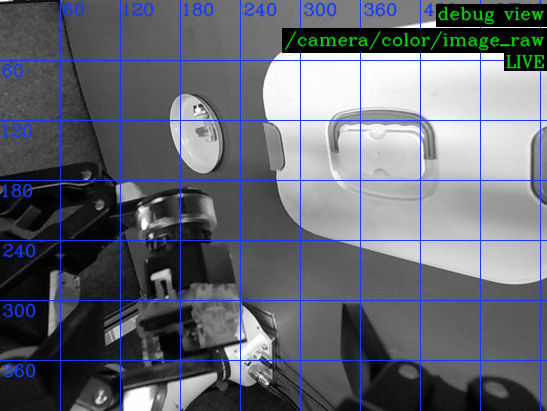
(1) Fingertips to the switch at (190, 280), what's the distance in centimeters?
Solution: 5.7 cm
